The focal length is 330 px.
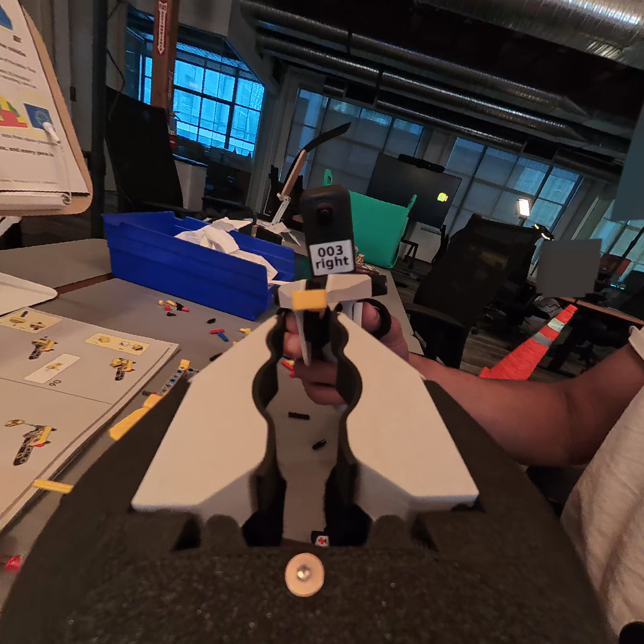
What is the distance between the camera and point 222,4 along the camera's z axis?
4733mm

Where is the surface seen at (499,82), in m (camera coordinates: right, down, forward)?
(2.372, -3.179, 4.775)

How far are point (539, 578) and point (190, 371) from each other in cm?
31.5

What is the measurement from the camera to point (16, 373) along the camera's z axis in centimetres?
29.6

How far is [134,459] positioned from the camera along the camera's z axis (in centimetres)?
6.8

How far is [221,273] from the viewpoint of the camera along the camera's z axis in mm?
534

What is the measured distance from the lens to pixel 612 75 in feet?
14.557

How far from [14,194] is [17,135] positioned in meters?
0.079

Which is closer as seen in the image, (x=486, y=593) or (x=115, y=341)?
(x=486, y=593)

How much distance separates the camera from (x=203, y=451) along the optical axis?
0.230 feet

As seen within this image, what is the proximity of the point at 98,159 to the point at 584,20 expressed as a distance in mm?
3928

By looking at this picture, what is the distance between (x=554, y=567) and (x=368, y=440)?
1.49 inches

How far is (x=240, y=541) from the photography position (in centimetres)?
5.4

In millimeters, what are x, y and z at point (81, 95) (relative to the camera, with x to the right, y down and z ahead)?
(-3113, -2875, 4363)

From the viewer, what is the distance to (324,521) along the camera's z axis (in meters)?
0.248

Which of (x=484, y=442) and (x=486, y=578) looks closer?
(x=486, y=578)

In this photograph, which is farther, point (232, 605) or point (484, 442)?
point (484, 442)
